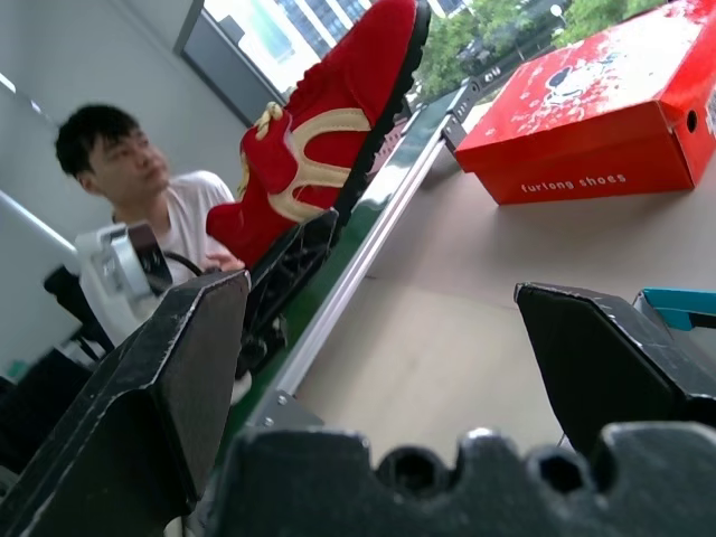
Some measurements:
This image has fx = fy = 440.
Please tell me whether the spot at pixel (175, 446) or the person at (122, 168) is farther from the camera.
Looks like the person at (122, 168).
What depth does the camera see the spot at pixel (620, 414) at? Roughly is fine.
Looks like 7 centimetres.
Estimate how far from the lens the spot at pixel (341, 382) is. Roughly is fine.
Around 49 centimetres.
Depth reading at the spot at pixel (650, 133)? Roughly is fine.
The camera is 32 centimetres from the spot at pixel (650, 133).
How far back from the lens is the spot at pixel (493, 280)? Roughly is fine.
Roughly 43 centimetres from the viewpoint.
Measured from the camera, is the spot at pixel (143, 356) farther than the spot at pixel (608, 232)? Reply YES or NO.
NO
